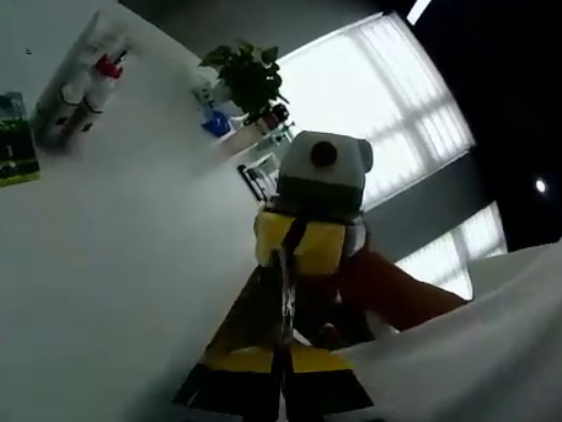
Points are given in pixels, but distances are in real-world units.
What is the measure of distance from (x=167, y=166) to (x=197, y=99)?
0.551 meters

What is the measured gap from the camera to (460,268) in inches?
96.50

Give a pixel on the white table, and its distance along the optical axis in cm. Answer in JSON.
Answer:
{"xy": [95, 282], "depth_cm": 22.9}

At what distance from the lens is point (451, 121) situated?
2167 millimetres

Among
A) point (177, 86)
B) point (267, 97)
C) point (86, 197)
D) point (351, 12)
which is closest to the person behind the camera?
point (86, 197)

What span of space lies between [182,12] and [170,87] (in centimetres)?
237.7

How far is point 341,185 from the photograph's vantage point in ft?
0.714

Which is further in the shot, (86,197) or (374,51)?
(374,51)

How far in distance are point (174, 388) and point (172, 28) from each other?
122.84 inches

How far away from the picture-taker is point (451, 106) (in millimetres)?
2129

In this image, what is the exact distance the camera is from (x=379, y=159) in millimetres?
2348

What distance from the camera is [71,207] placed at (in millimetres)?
242

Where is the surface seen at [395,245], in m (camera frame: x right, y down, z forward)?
(1.180, 0.345, 2.485)

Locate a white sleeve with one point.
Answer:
(513,343)

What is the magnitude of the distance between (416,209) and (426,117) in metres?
0.953

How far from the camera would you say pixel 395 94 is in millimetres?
2196

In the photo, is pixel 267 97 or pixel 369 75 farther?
pixel 369 75

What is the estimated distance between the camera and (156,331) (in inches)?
10.67

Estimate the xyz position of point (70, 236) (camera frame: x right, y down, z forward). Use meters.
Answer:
(-0.240, 0.026, 0.224)
